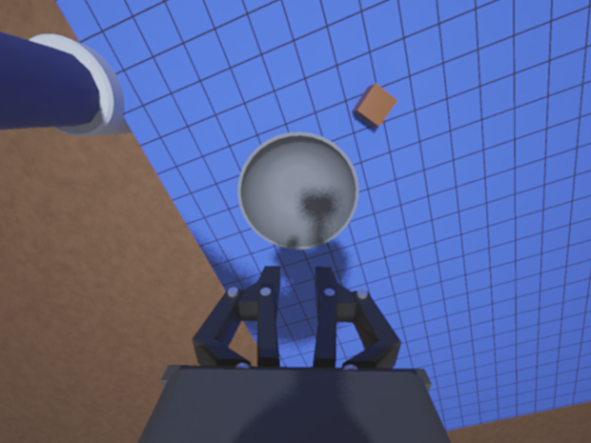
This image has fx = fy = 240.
What's the depth of the cube at column 375, row 105 in this frame? In mm, please. Roughly is fine. Write numbers in words.
Two hundred thirty-nine millimetres.
closer one? point column 438, row 291 / the bowl at column 297, row 191
The bowl at column 297, row 191.
Find the depth of point column 139, row 83. In mm, please. Roughly is fine. Write numbers in words.
Two hundred fifty-eight millimetres.
Which one is deeper in the image, point column 120, row 314 or point column 451, row 13?
Point column 120, row 314.
